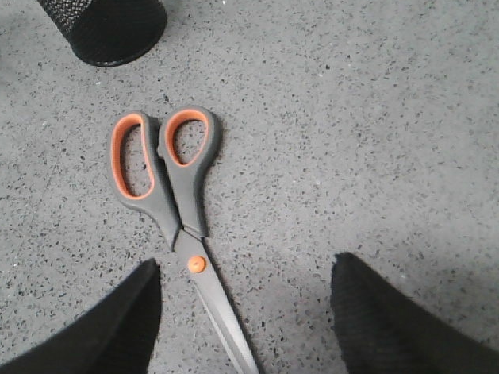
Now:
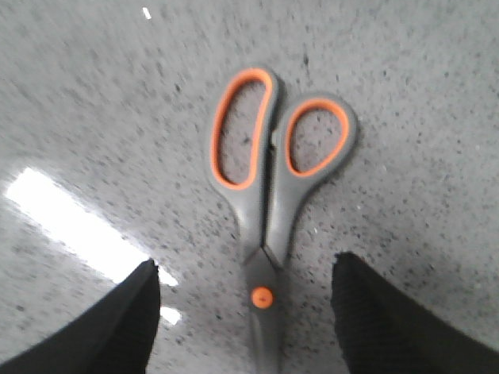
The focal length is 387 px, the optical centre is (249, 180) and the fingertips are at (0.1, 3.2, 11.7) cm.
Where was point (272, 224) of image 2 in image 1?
[182, 208]
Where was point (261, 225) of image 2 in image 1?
[173, 212]
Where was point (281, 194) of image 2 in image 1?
[178, 183]
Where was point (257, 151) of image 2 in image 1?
[149, 163]
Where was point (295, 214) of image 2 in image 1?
[197, 194]
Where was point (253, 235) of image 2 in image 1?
[170, 222]
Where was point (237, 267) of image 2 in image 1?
[172, 256]
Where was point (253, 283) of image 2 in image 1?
[186, 258]
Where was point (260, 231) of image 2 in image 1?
[175, 217]
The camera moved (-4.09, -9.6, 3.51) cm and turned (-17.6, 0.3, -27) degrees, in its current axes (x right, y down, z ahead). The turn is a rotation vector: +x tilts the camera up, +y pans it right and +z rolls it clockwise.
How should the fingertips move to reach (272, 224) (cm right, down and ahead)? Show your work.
Match in image 1: (182, 208)
Lens distortion: small
Without the rotation = (182, 208) rotated by (17.6, -0.3, 27) degrees = (200, 56)
Parallax in y = 56 - 224 = -168 px
Pixels from centre = 56 - 180 = -124 px
Depth = (focal length * move down - pixels from centre * move ahead) / parallax = (387 * (-9.6) - (-124) * 3.51) / (-168) = (-3715.2 - (-435.24)) / (-168) = -3279.96 / (-168) = 19.5 cm
Right of the camera = (x - centre x) * depth / focal length = (272 - 249) * 19.5 / 387 = 1.2 cm
Down from the camera = (y - centre y) * depth / focal length = (224 - 180) * 19.5 / 387 = 2.2 cm
From the fingertips = (right, down, depth) - fingertips = (1.2, 2.2, 19.5) - (0.1, 3.2, 11.7) = (1.1, -1.0, 7.8) cm
Between the fingers? no
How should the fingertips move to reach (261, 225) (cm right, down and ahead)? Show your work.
Match in image 1: (173, 212)
Lens distortion: small
Without the rotation = (173, 212) rotated by (17.6, -0.3, 27) degrees = (190, 55)
Parallax in y = 55 - 225 = -170 px
Pixels from centre = 55 - 180 = -125 px
Depth = (focal length * move down - pixels from centre * move ahead) / parallax = (387 * (-9.6) - (-125) * 3.51) / (-170) = (-3715.2 - (-438.75)) / (-170) = -3276.45 / (-170) = 19.3 cm
Right of the camera = (x - centre x) * depth / focal length = (261 - 249) * 19.3 / 387 = 0.6 cm
Down from the camera = (y - centre y) * depth / focal length = (225 - 180) * 19.3 / 387 = 2.2 cm
From the fingertips = (right, down, depth) - fingertips = (0.6, 2.2, 19.3) - (0.1, 3.2, 11.7) = (0.5, -1.0, 7.6) cm
Between the fingers? no
